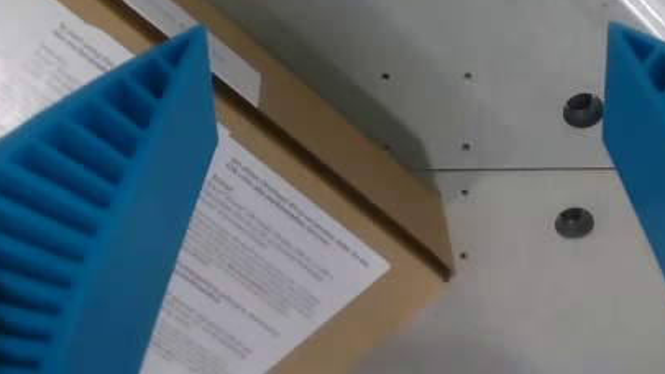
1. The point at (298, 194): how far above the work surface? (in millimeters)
It's 61mm up.
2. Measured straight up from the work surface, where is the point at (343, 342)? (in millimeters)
Its height is 58mm.
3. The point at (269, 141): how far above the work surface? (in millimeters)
It's 62mm up.
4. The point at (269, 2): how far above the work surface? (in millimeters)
Its height is 0mm.
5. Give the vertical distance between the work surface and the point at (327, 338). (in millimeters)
Its height is 58mm.
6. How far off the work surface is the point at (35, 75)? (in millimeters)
Its height is 58mm.
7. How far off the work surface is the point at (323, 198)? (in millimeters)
It's 61mm up.
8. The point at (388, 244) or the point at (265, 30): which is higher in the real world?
It's the point at (388, 244).
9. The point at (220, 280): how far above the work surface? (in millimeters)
Its height is 59mm.
